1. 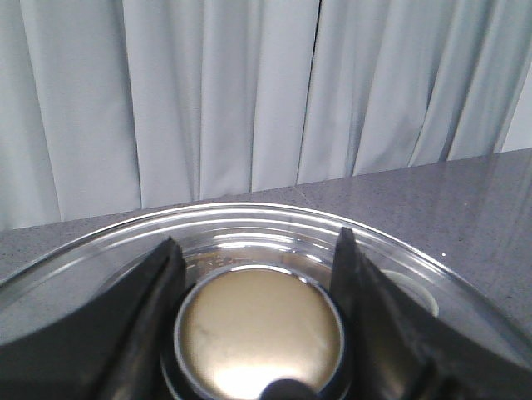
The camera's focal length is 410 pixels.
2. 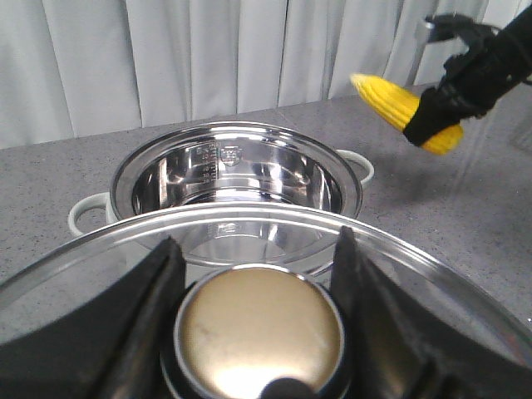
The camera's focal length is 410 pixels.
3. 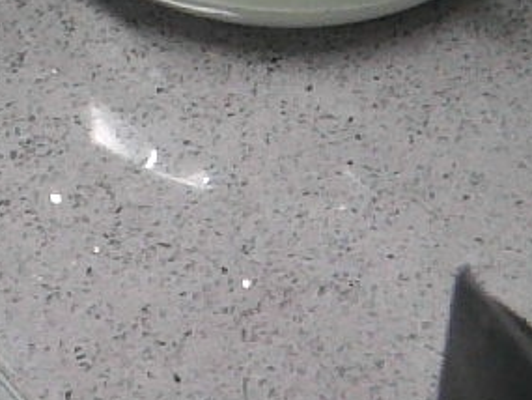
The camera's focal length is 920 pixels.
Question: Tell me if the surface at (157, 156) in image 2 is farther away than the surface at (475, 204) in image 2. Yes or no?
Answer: no

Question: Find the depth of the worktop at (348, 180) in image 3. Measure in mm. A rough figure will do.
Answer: about 337 mm

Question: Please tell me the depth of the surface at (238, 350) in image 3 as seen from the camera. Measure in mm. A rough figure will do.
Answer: about 306 mm

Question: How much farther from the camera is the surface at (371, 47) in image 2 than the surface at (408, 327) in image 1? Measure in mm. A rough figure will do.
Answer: 806 mm

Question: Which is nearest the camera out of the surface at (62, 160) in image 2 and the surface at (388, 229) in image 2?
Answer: the surface at (388, 229) in image 2

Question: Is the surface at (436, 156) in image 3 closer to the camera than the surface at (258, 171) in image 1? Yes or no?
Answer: yes

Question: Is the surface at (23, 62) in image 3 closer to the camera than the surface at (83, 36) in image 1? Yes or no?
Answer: yes

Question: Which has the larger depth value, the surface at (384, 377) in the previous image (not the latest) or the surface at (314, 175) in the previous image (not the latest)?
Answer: the surface at (314, 175) in the previous image (not the latest)

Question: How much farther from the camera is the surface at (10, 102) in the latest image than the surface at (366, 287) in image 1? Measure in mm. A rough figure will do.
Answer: 237 mm

